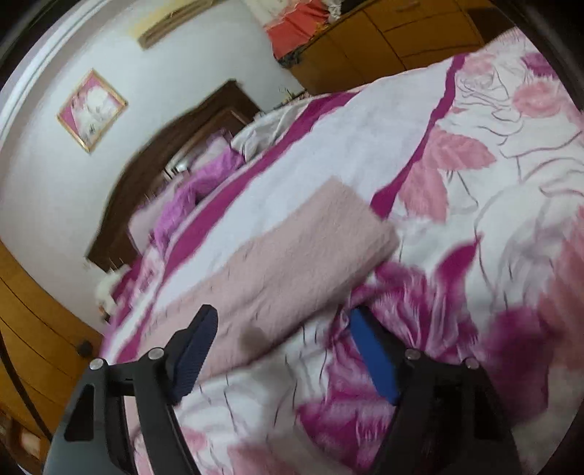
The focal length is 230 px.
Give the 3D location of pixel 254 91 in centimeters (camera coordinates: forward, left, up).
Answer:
(157.2, 23.7, 136.8)

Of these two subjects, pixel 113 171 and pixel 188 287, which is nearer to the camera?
pixel 188 287

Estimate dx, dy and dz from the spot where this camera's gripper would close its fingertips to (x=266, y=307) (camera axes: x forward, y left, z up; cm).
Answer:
(0.3, 1.0, 0.2)

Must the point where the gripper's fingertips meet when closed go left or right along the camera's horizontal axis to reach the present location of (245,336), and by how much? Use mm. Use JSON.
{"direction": "left", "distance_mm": 24}

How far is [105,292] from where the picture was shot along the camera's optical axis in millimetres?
1552

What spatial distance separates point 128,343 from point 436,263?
670 mm

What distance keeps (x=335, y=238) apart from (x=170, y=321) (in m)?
0.19

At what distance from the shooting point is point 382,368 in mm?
66

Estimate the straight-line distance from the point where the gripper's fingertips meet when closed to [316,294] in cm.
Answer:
2.7

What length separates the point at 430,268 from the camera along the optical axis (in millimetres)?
72

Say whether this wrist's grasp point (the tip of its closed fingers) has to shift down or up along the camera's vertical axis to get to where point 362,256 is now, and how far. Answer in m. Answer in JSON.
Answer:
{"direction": "up", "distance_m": 0.033}

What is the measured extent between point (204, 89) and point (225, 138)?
0.55m

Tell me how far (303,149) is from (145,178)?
72.25 inches

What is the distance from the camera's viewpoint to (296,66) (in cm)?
139.6

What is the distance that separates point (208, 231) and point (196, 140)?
1.59 meters

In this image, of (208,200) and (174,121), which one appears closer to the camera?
(208,200)

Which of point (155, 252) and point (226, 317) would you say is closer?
point (226, 317)

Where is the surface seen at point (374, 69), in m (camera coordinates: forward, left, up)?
(0.900, -0.543, 1.050)

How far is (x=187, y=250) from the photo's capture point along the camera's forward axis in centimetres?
34.3

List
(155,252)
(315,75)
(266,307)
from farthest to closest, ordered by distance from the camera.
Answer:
1. (315,75)
2. (155,252)
3. (266,307)

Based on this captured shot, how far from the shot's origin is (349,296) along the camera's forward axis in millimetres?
105

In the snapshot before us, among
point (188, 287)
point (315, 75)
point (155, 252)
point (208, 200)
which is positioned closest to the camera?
point (188, 287)

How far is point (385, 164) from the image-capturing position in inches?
4.93

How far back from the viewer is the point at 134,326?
20.78 inches

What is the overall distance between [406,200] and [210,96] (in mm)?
1950

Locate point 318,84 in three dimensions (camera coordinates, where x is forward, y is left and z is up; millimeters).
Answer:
(1442, -302, 1356)

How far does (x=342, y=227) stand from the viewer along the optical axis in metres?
0.12
